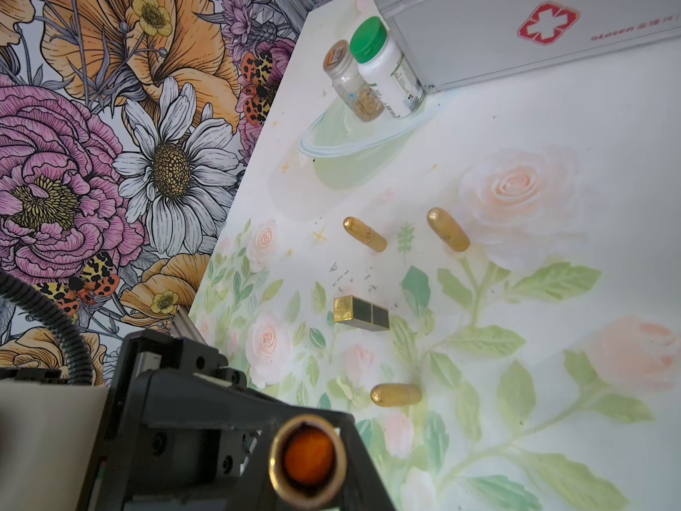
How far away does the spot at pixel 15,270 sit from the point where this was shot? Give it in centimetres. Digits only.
45.1
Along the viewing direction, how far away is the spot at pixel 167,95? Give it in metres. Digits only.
0.557
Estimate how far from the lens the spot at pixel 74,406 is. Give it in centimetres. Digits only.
9.4
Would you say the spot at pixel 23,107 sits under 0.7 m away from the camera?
yes
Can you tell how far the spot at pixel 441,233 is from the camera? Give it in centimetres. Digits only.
27.8
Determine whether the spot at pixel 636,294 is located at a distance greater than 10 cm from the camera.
yes
